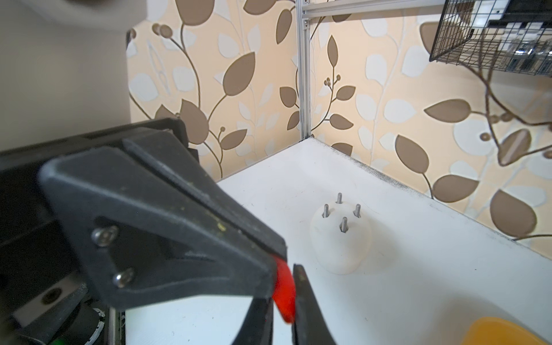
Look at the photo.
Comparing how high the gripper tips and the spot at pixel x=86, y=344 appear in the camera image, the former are higher.
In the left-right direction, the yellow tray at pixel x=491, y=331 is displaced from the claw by 30 cm right.
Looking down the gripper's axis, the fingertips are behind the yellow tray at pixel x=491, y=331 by 9 cm.
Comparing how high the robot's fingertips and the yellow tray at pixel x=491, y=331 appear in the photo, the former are higher.
